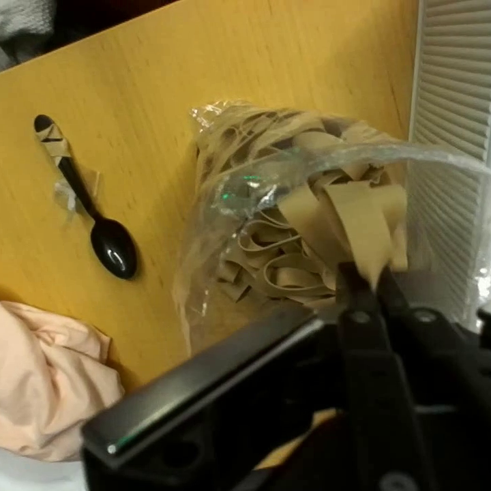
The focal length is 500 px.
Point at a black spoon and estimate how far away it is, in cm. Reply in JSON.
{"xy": [112, 243], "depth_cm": 44.5}
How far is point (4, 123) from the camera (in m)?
0.428
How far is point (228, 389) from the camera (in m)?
0.100
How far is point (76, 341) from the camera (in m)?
0.461
